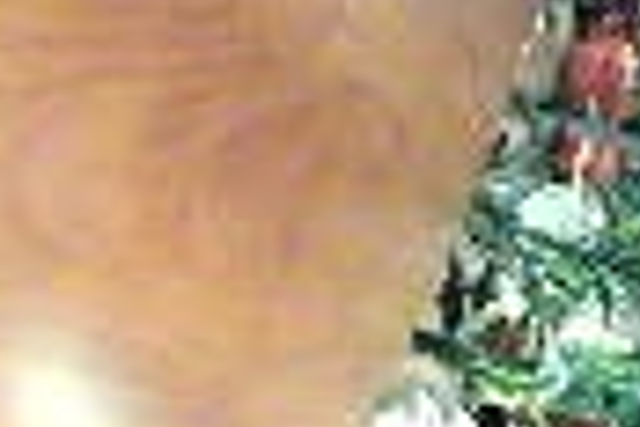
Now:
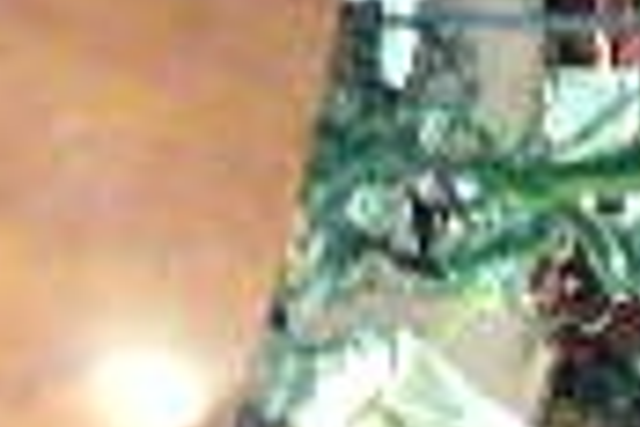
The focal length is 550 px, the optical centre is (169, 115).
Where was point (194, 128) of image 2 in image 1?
[423, 117]
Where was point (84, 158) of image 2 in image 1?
[334, 111]
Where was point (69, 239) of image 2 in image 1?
[277, 241]
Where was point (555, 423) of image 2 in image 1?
out of view
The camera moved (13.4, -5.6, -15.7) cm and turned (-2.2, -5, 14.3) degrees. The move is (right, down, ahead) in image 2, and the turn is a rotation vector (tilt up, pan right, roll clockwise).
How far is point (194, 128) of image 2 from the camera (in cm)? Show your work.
In image 1: (423, 117)
Lens distortion: too large to triangulate
Depth ~ 42.3 cm
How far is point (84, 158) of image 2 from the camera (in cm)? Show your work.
In image 1: (334, 111)
Lens distortion: small
With the camera's turn undone = (334, 111) rotated by (2.2, 5, -14.3) degrees = (379, 42)
Parallax in x = 379 - 84 = 295 px
Pixels from centre = 379 - 169 = 210 px
Depth = (focal length * move right - pixels from centre * move ahead) / parallax = (550 * 13.4 - 210 * (-15.7)) / 295 = (7370 - (-3297)) / 295 = 10667 / 295 = 36.2 cm
